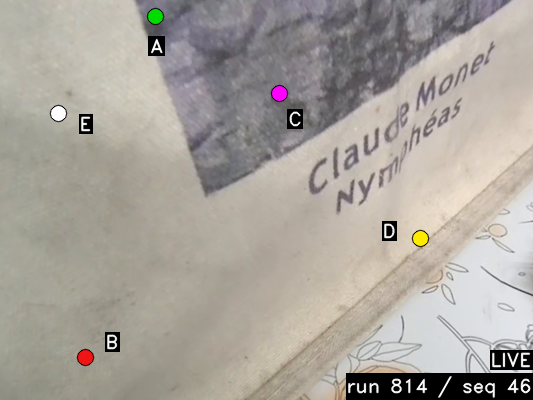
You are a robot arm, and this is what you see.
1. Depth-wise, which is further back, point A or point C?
point C
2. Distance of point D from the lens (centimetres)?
21.1 centimeters
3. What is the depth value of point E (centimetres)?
11.0 centimeters
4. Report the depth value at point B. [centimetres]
12.9 centimeters
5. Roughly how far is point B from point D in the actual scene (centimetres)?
13.8 centimeters
